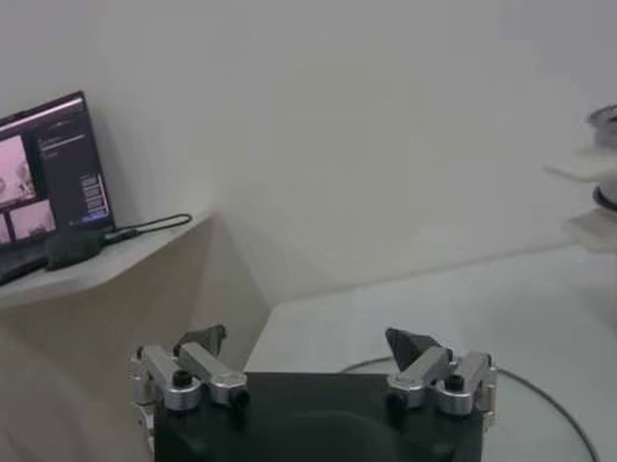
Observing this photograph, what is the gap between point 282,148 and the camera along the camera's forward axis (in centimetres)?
69.8

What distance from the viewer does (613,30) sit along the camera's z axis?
586 mm

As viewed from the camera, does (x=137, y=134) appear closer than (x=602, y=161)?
No

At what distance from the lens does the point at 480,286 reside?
0.609m

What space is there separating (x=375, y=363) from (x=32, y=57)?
30.91 inches

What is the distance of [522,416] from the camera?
1.201ft

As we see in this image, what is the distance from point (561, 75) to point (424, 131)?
202mm

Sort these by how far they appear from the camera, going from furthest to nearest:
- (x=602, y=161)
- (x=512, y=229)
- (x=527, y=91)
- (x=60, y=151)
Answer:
(x=60, y=151), (x=512, y=229), (x=527, y=91), (x=602, y=161)

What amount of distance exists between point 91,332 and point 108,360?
7.3 centimetres

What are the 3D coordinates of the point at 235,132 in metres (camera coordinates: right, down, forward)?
(-0.125, -0.168, 0.703)

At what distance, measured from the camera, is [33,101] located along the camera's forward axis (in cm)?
74.7

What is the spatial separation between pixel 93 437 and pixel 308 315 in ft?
2.146

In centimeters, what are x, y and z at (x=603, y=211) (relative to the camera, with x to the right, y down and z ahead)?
(26.3, -1.7, 37.6)

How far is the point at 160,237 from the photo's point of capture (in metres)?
0.554

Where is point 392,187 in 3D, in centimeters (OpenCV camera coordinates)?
(13.7, -7.1, 68.5)

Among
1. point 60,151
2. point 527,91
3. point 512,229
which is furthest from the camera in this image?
point 60,151

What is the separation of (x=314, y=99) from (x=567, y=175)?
16.35 inches

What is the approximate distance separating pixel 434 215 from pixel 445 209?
0.79 inches

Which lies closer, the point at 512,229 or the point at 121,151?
the point at 512,229

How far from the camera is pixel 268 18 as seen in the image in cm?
65.0

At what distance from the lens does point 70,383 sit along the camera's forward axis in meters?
0.895

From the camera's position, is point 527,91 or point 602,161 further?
point 527,91

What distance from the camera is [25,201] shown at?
748 millimetres
